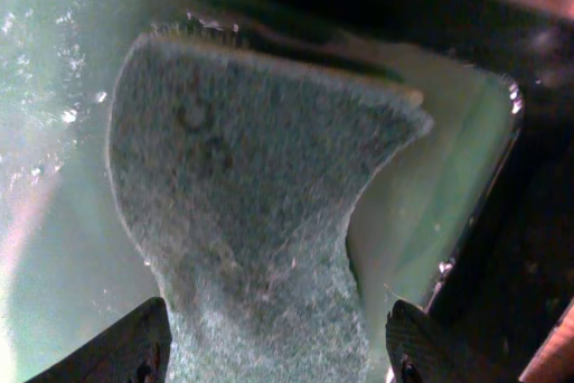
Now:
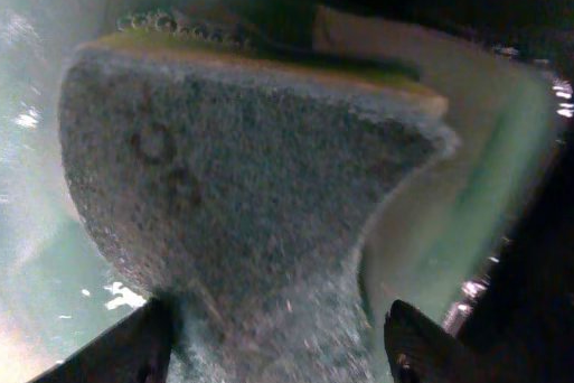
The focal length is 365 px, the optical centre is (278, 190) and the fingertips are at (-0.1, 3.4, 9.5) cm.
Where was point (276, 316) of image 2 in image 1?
[284, 271]
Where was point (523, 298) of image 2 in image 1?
[486, 266]
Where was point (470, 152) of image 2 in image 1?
[445, 143]
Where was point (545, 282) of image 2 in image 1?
[503, 251]
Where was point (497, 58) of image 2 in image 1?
[462, 64]
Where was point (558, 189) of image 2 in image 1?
[514, 172]
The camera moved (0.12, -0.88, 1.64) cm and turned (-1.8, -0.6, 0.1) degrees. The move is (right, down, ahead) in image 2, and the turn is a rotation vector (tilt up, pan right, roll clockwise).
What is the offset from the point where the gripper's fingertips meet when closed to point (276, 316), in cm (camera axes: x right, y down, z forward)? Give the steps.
Match in image 1: (284, 271)
Lens distortion: small
Without the rotation = (284, 271) rotated by (1.8, 0.6, -0.1) degrees = (288, 259)
Disparity in y = 259 − 316 = -57 px
Pixels from centre = 259 − 190 = 69 px
Depth = (focal length × move down − pixels from centre × move ahead) / disparity = (365 × (-0.88) − 69 × 1.64) / (-57) = (-321.2 − 113.16) / (-57) = -434.36 / (-57) = 7.6 cm
Right of the camera = (x − centre x) × depth / focal length = (276 − 278) × 7.6 / 365 = 0.0 cm
Down from the camera = (y − centre y) × depth / focal length = (316 − 190) × 7.6 / 365 = 2.6 cm
Offset = (right, down, depth) − fingertips = (0.0, 2.6, 7.6) − (-0.1, 3.4, 9.5) = (0.1, -0.8, -1.9) cm
Between the fingers? maybe
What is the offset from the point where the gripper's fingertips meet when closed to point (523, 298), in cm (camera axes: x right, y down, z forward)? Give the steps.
Match in image 1: (486, 266)
Lens distortion: small
Without the rotation = (486, 266) rotated by (1.8, 0.6, -0.1) degrees = (490, 254)
Disparity in y = 254 − 298 = -44 px
Pixels from centre = 254 − 190 = 64 px
Depth = (focal length × move down − pixels from centre × move ahead) / disparity = (365 × (-0.88) − 64 × 1.64) / (-44) = (-321.2 − 104.96) / (-44) = -426.16 / (-44) = 9.7 cm
Right of the camera = (x − centre x) × depth / focal length = (523 − 278) × 9.7 / 365 = 6.5 cm
Down from the camera = (y − centre y) × depth / focal length = (298 − 190) × 9.7 / 365 = 2.9 cm
Offset = (right, down, depth) − fingertips = (6.5, 2.9, 9.7) − (-0.1, 3.4, 9.5) = (6.6, -0.5, 0.2) cm
Between the fingers? no
